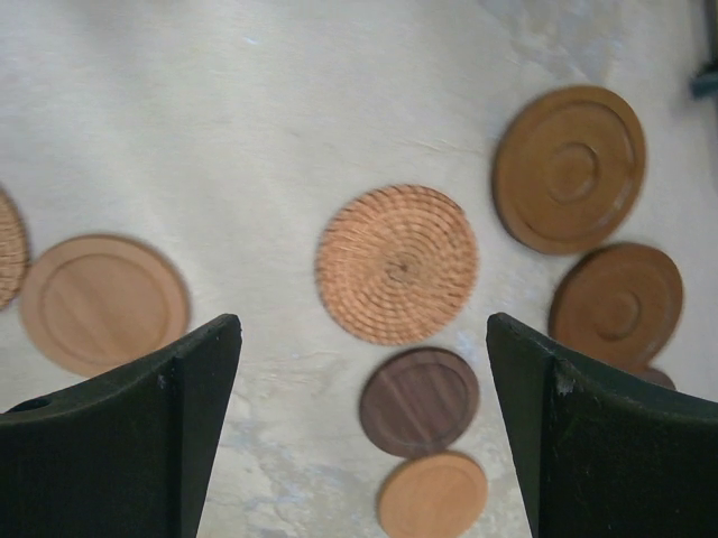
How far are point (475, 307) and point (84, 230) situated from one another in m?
0.250

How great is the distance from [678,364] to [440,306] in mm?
227

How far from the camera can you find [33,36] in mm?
217

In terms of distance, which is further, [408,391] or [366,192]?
[408,391]

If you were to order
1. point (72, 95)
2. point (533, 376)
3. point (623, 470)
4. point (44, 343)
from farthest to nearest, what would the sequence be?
point (44, 343)
point (72, 95)
point (533, 376)
point (623, 470)

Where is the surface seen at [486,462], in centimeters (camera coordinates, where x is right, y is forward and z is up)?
(9.7, 35.4, -15.2)

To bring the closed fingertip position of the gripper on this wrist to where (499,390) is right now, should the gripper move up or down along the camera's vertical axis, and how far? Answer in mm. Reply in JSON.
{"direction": "down", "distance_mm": 21}

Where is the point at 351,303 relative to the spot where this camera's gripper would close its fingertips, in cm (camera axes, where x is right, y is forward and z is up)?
(-0.8, 13.7, -0.3)

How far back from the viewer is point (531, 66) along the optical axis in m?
0.271

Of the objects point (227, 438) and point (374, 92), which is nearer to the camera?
point (374, 92)

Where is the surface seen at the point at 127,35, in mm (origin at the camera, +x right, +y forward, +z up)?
(-124, 225, 124)

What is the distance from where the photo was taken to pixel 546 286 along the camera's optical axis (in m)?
0.318

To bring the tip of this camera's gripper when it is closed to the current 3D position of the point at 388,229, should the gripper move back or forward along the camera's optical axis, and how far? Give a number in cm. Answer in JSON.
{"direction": "forward", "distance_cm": 13.0}

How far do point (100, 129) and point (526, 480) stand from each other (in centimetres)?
25.7

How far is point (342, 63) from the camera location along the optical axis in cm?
24.9

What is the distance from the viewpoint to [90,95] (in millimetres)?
229

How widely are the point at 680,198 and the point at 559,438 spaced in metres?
0.308

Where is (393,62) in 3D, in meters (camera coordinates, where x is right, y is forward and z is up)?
(0.015, 0.254, 0.124)

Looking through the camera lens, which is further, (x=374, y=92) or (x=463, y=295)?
(x=463, y=295)

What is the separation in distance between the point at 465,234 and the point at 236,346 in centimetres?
18.8

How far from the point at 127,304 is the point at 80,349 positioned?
0.040 meters

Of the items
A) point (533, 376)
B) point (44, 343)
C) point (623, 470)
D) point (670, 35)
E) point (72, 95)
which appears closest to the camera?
point (623, 470)

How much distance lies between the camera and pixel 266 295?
0.279 m

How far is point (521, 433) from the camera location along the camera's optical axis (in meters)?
0.118

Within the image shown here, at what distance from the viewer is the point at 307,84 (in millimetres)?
249

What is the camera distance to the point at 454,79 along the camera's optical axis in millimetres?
264

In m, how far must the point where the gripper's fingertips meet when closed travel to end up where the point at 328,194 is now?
0.137
